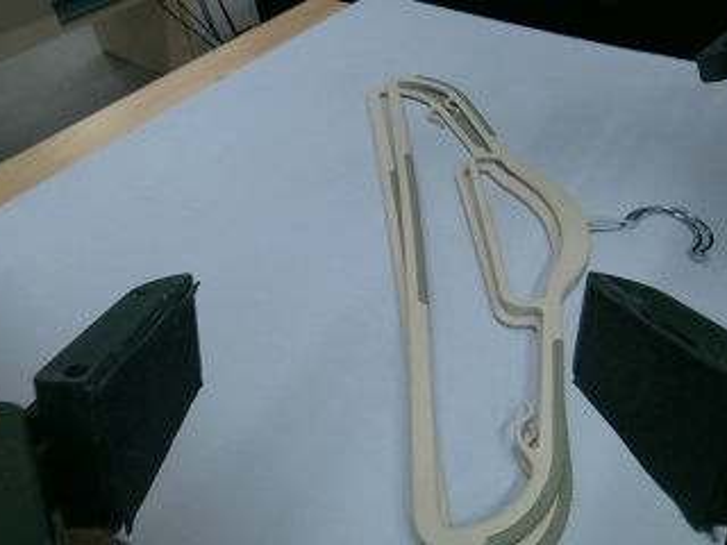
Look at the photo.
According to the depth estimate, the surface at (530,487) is 23 cm from the camera.
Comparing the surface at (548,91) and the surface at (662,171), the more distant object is the surface at (548,91).
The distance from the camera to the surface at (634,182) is 38 cm.
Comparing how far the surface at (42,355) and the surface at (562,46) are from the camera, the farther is the surface at (562,46).
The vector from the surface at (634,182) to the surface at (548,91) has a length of 14 cm.
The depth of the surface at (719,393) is 7 cm.
